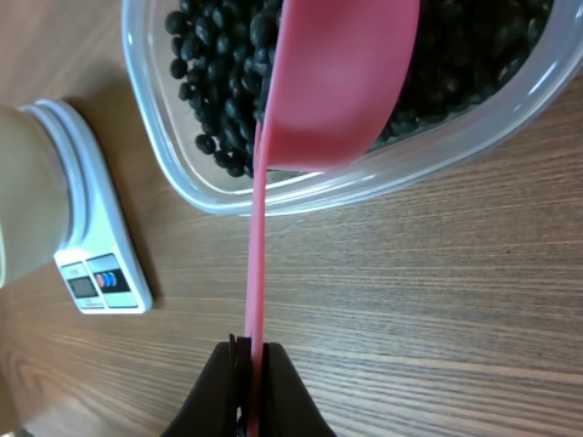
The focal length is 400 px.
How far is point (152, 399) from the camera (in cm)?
42.9
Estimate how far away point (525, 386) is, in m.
0.17
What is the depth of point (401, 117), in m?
0.14
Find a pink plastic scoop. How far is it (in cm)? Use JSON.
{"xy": [346, 38], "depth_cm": 10.7}
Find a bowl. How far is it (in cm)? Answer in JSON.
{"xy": [395, 165], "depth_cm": 11.6}
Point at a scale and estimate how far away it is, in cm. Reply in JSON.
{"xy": [95, 259], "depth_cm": 37.7}
